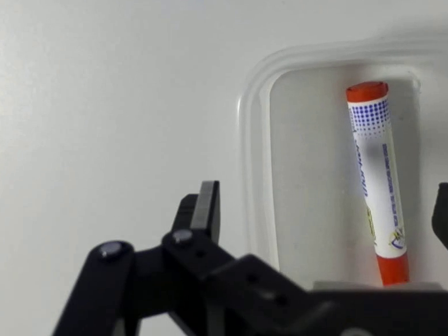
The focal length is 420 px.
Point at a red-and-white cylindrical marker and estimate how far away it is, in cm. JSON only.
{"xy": [367, 94], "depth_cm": 21.0}
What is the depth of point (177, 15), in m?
0.220
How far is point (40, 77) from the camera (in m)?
0.230
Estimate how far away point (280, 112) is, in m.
0.233
